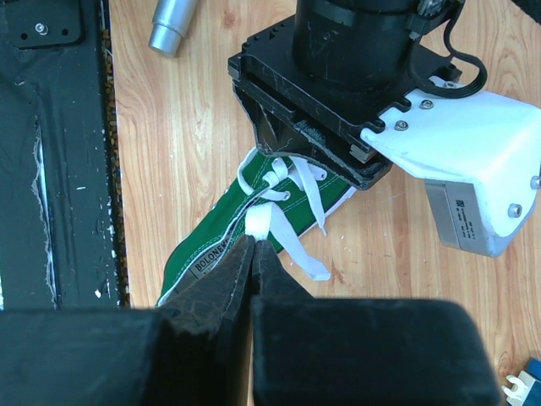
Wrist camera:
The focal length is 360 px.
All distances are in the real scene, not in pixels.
- pixel (160,178) to pixel (468,336) dist: 34 cm
- sensor-to-pixel (430,75) distance: 17 cm
- farther one between pixel (2,150) and pixel (374,64): pixel (2,150)
- pixel (136,86) ↔ pixel (374,64) distance: 27 cm
- less depth (pixel (364,260) vs pixel (468,336)): pixel (468,336)
